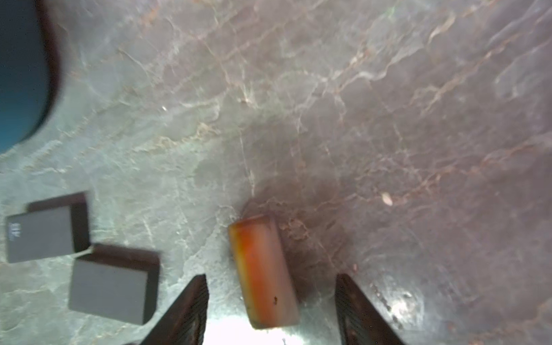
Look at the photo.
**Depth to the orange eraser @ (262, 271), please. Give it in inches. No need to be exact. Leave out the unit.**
4

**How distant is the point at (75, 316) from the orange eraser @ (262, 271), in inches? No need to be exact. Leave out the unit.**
5

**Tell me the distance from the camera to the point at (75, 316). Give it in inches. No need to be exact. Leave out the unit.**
5

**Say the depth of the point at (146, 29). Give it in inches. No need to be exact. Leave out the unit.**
5

